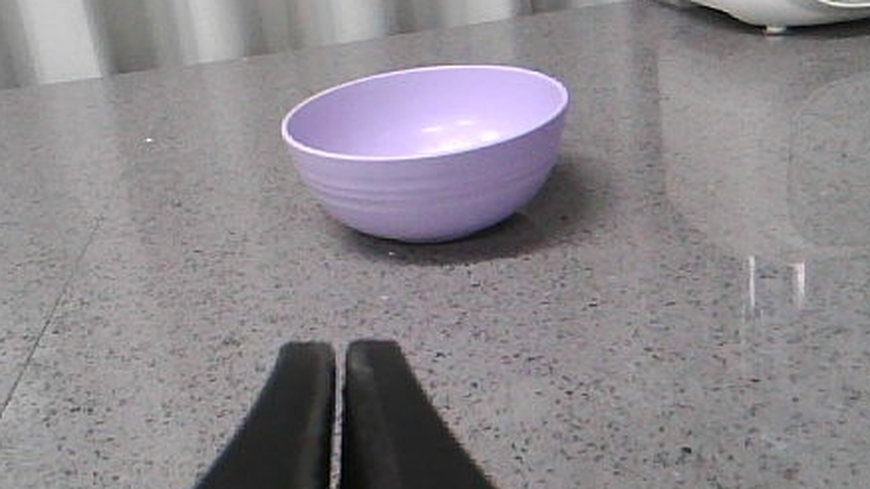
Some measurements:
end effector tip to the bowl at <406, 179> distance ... 29.5 centimeters
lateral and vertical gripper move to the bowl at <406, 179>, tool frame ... 3.0 centimeters right, 8.0 centimeters down
